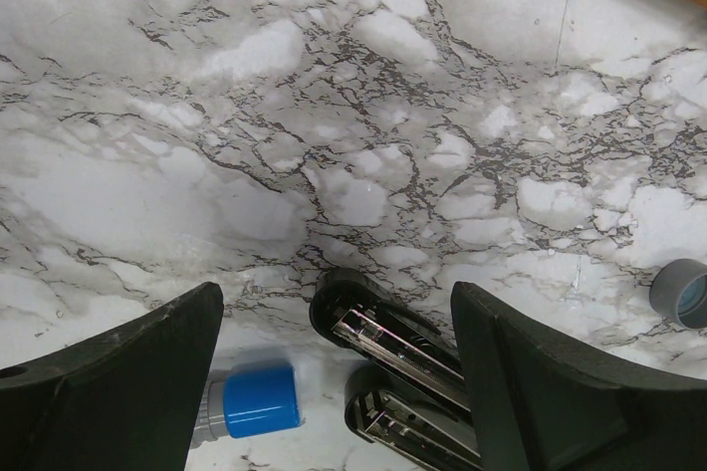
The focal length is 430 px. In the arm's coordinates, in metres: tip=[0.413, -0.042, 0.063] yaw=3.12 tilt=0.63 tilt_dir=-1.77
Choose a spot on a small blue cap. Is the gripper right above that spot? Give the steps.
Small blue cap: at (260, 391)
Spot straight below the gripper: (328, 252)
Gap right in the image ≈ -0.032 m
Gap up in the image ≈ -0.058 m
Image right, in the arm's axes = (cos(yaw), sin(yaw)) = (cos(3.12), sin(3.12)) = (-1.000, 0.022)
Image up, in the arm's axes = (-sin(yaw), cos(yaw)) = (-0.022, -1.000)
Move = gap right × image right + gap up × image up = -0.032 × (-1.000, 0.022) + (-0.058) × (-0.022, -1.000) = (0.033, 0.057) m
Goal = tip + move = (0.413, -0.042) + (0.033, 0.057) = (0.446, 0.015) m
Length of the move = √(0.033² + 0.057²) = 0.066 m
Lined up (within 0.02 m)? 0.066 ≥ 0.02, so no
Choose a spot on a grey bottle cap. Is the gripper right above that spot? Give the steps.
Grey bottle cap: at (691, 294)
Spot straight below the gripper: (328, 252)
Gap right in the image ≈ 0.188 m
Gap up in the image ≈ -0.028 m
Image right, in the arm's axes = (cos(yaw), sin(yaw)) = (cos(3.12), sin(3.12)) = (-1.000, 0.022)
Image up, in the arm's axes = (-sin(yaw), cos(yaw)) = (-0.022, -1.000)
Move = gap right × image right + gap up × image up = 0.188 × (-1.000, 0.022) + (-0.028) × (-0.022, -1.000) = (-0.187, 0.032) m
Goal = tip + move = (0.413, -0.042) + (-0.187, 0.032) = (0.226, -0.010) m
Length of the move = √((-0.187)² + 0.032²) = 0.190 m
Lined up (within 0.02 m)? 0.190 ≥ 0.02, so no
